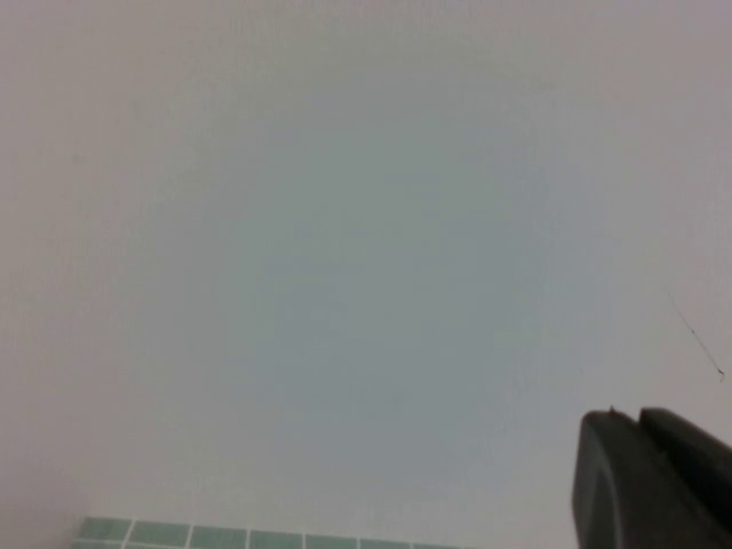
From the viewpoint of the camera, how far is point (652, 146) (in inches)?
20.16

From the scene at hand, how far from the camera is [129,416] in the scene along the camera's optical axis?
0.563 m

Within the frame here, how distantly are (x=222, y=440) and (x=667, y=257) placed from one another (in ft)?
1.283

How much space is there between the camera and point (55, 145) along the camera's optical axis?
1.515 feet

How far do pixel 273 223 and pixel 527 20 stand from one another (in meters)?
0.224

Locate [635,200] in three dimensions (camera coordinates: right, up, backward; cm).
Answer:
(20.9, 6.4, -52.9)

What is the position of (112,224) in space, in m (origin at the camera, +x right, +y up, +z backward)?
(-0.176, 0.042, -0.492)

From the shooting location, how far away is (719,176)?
0.526 metres

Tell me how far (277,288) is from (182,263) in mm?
74

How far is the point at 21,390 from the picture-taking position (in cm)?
54.5

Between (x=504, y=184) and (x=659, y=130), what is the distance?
11.7 centimetres

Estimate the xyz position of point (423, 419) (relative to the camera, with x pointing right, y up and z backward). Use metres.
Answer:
(0.054, -0.117, -0.596)

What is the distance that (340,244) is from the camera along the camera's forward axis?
0.528 m

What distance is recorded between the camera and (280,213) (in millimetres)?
505

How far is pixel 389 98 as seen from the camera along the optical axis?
0.476 metres

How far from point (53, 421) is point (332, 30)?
1.220 feet

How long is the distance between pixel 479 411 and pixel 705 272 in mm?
214

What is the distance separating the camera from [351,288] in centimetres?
54.8
